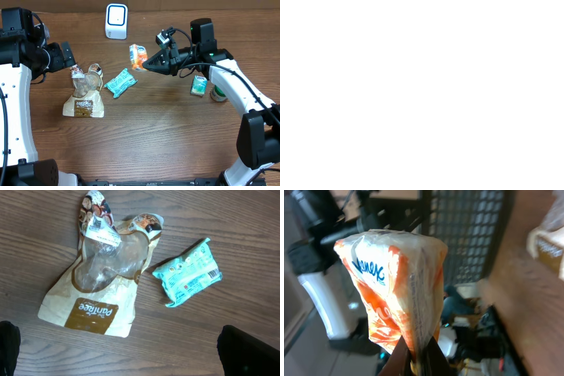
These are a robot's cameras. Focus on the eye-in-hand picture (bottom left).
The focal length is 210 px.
The teal packet at pixel (188, 272) sits 28.2cm from the gripper's fingertips.
